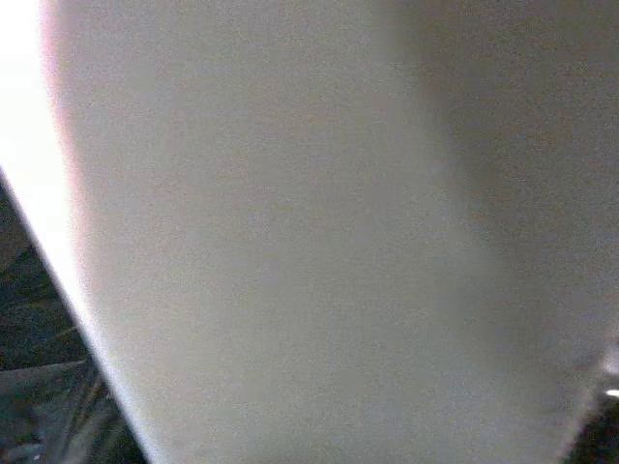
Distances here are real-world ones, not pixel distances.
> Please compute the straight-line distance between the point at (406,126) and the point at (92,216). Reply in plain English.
Between the point at (406,126) and the point at (92,216), the distance is 11.7 cm.
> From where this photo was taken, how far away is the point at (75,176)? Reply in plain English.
Measured from the camera, the point at (75,176) is 14.2 cm away.
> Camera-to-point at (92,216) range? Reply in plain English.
The camera depth at the point at (92,216) is 14.3 cm.
